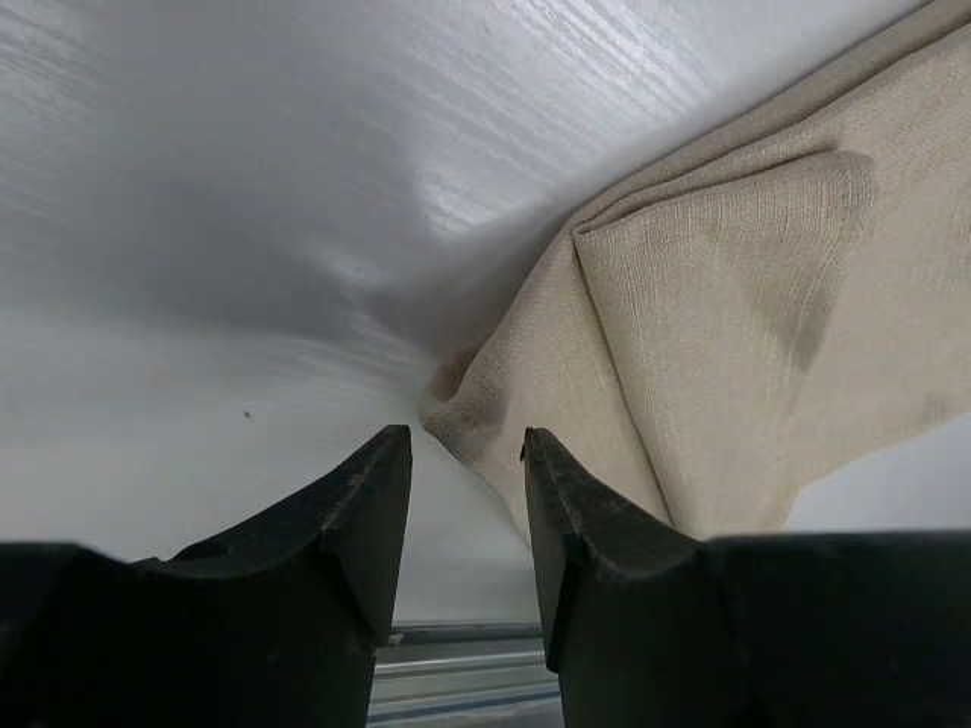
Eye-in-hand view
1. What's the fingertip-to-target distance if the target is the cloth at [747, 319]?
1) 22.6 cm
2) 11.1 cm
2
